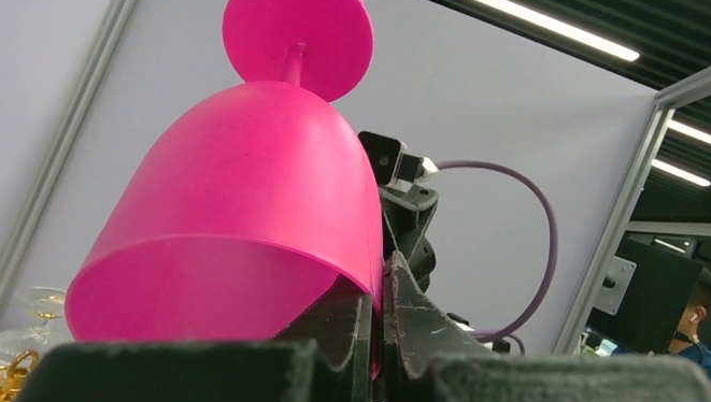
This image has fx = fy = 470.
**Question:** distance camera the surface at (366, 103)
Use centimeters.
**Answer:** Roughly 87.7 cm from the viewpoint.

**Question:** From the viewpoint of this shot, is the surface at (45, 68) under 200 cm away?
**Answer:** Yep

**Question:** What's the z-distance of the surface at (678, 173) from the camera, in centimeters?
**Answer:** I'd estimate 375.2 cm.

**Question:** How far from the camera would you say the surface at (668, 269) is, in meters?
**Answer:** The depth is 0.893 m.

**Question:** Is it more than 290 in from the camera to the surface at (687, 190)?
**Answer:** Nope

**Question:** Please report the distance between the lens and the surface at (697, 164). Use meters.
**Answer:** Looks like 3.603 m.

